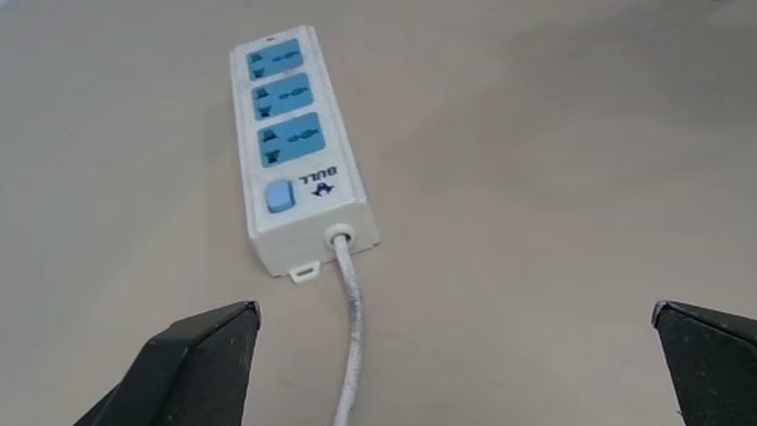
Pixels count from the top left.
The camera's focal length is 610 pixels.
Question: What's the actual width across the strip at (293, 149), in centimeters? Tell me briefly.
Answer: The strip at (293, 149) has a width of 5.3 centimeters.

